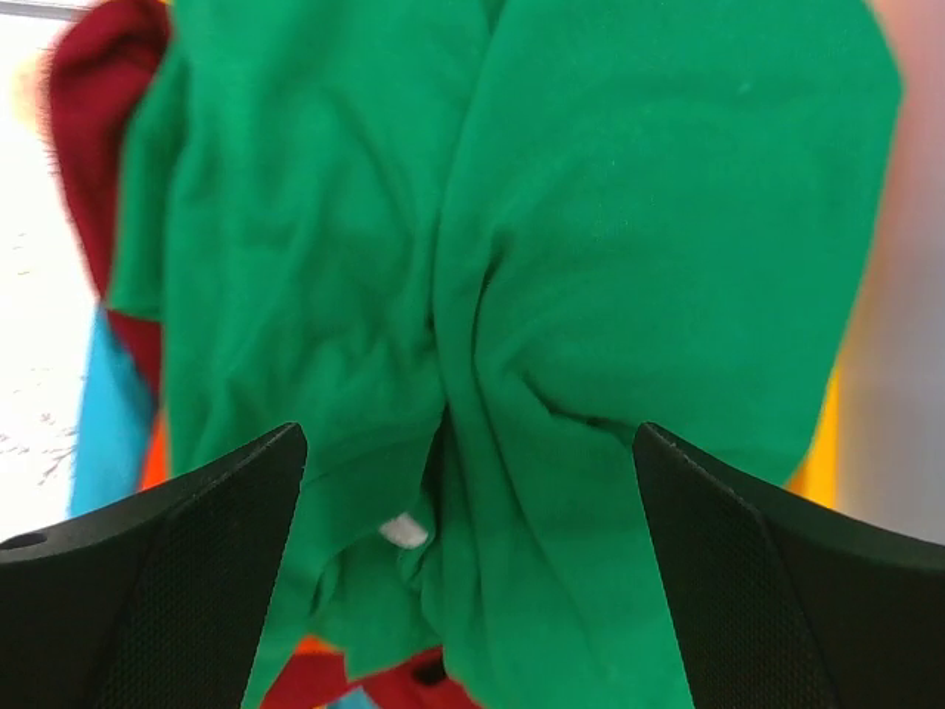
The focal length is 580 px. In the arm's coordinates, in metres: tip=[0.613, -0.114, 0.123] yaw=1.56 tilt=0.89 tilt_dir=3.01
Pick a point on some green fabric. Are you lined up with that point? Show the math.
Green fabric: pixel (523, 229)
Going straight down, the gripper lands at: (459, 428)
Error right in the picture ≈ 0.015 m
Error up in the picture ≈ 0.054 m
Picture right, in the arm's axes = (cos(yaw), sin(yaw)) = (cos(1.56), sin(1.56)) = (0.011, 1.000)
Picture up, in the arm's axes = (-sin(yaw), cos(yaw)) = (-1.000, 0.011)
Move = error right × picture right + error up × picture up = 0.015 × (0.011, 1.000) + 0.054 × (-1.000, 0.011) = (-0.054, 0.016) m
New position = tip + move = (0.613, -0.114) + (-0.054, 0.016) = (0.559, -0.098) m
Distance to move = √((-0.054)² + 0.016²) = 0.056 m
Lined up (within 0.02 m)? 0.056 ≥ 0.02, so no
